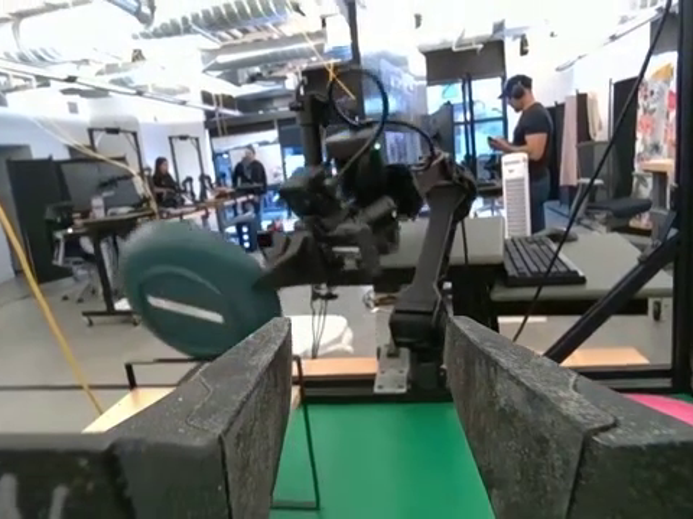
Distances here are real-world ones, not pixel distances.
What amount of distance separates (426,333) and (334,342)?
876mm

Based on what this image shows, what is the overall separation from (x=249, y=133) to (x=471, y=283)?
475.8 cm

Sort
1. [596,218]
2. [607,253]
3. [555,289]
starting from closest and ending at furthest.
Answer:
[555,289], [607,253], [596,218]

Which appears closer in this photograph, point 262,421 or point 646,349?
point 262,421

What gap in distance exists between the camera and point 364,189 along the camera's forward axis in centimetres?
54.1

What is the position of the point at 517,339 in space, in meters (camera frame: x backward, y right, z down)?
(-0.917, 0.331, 0.156)

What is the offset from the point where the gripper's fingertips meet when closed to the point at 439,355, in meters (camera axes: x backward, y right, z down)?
(-0.620, 0.137, 0.129)

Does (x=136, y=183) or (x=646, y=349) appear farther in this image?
(x=136, y=183)

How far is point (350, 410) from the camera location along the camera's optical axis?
696 mm

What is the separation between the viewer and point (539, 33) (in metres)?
4.975

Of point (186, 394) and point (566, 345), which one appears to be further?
point (566, 345)

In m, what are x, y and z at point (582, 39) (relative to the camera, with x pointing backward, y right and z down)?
(-4.885, 2.426, -2.268)

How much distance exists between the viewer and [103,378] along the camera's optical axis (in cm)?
274.6

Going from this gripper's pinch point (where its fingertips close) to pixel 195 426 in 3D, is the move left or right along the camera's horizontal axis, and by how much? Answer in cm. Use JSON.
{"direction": "left", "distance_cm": 2.6}

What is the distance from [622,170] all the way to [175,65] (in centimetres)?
450.0

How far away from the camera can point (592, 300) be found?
0.920m

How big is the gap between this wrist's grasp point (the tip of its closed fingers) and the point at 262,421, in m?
0.040

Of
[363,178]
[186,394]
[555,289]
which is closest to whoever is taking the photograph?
[186,394]

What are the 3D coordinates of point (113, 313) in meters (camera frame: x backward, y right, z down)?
(-3.762, -1.921, 0.446)

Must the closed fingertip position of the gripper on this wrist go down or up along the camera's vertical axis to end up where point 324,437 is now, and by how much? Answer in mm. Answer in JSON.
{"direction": "down", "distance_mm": 224}

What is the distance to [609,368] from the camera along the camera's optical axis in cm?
73.3

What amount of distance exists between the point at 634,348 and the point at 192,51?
516.2 centimetres

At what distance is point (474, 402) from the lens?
91 mm

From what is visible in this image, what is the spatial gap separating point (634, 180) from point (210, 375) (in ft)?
14.616

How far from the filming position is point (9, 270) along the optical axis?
555.0 cm

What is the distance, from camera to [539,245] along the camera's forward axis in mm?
1212
